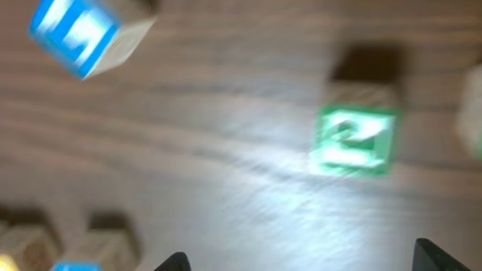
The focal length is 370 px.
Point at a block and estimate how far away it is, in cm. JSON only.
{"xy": [16, 260], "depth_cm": 22.1}
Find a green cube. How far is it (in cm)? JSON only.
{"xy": [356, 129], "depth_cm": 14.4}
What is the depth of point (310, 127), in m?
0.180
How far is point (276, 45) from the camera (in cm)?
16.6
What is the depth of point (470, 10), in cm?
14.7
